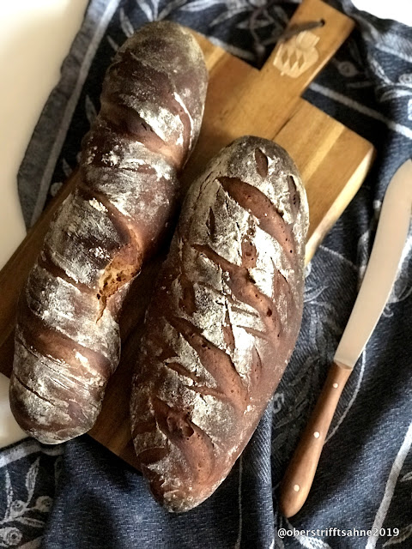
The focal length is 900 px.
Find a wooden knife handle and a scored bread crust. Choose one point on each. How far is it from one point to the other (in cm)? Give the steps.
Wooden knife handle: pixel (312, 443), depth ≈ 66.6 cm
Scored bread crust: pixel (106, 231), depth ≈ 63.2 cm
Offset in the image plane ≈ 21.6 cm
Depth offset = 66.6 - 63.2 = 3.4 cm
Distance = √(offset in the image plane² + depth offset²) = √(21.6² + 3.4²) = 21.9 cm
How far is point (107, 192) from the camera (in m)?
0.638
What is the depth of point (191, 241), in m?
0.639
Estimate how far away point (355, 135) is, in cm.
72.2
